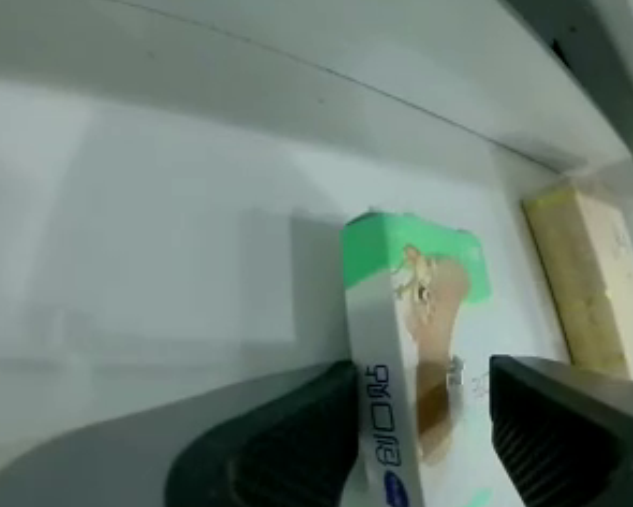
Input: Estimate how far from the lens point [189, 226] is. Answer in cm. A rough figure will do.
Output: Approx. 11 centimeters.
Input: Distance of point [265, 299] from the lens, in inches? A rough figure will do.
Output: Approx. 4 inches.
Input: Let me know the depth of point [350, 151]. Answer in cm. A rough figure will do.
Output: Approx. 14 centimeters.
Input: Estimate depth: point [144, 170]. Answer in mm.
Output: Approx. 103 millimeters.
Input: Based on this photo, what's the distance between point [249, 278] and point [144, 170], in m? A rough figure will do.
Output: Approx. 0.05 meters.
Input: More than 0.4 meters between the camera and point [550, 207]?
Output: No.
